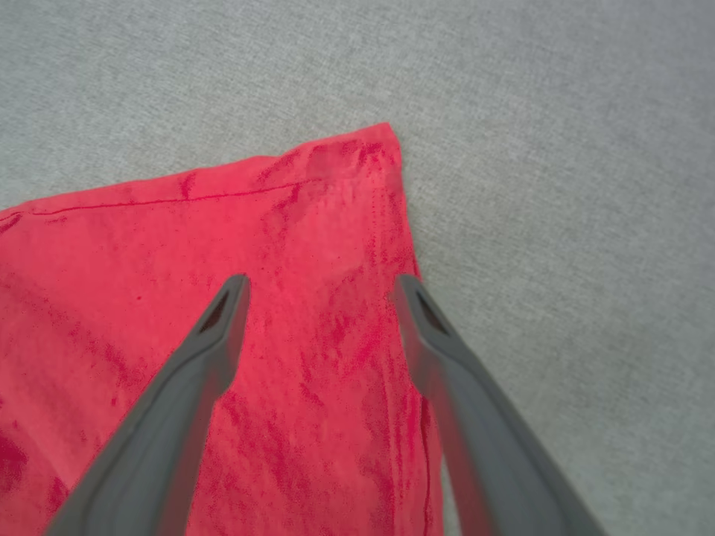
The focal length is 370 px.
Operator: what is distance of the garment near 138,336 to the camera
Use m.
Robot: 0.174 m
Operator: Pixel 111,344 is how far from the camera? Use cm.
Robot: 17.4 cm
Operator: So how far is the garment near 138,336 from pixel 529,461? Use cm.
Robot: 17.8 cm
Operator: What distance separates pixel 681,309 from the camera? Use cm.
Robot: 18.8 cm
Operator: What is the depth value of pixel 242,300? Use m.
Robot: 0.095 m
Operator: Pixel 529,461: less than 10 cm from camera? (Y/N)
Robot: Y
